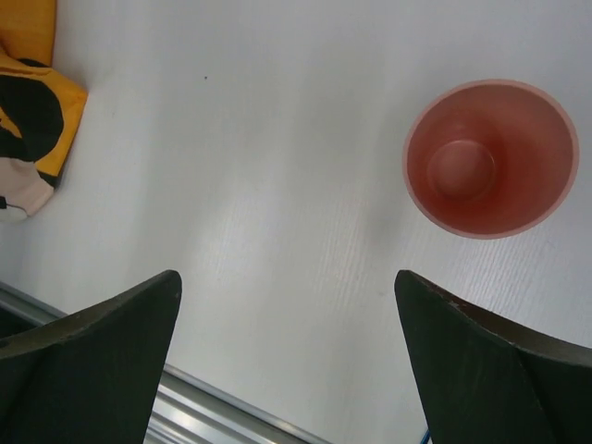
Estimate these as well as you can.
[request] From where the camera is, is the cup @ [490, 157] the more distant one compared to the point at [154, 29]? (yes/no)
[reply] no
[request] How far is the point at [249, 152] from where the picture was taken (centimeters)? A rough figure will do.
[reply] around 38 centimeters
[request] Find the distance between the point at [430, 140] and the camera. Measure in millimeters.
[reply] around 294 millimeters
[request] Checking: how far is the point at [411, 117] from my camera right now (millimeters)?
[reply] around 323 millimeters
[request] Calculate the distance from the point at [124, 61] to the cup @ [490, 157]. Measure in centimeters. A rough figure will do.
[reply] around 41 centimeters
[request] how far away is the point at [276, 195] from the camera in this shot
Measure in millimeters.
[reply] around 371 millimeters
